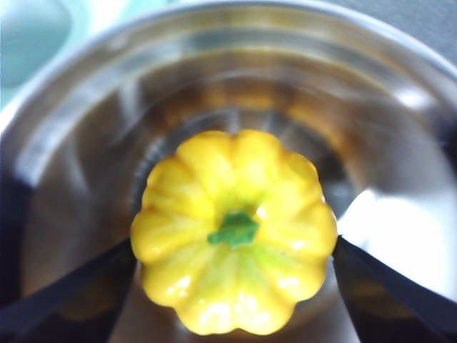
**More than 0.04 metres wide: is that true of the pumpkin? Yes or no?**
yes

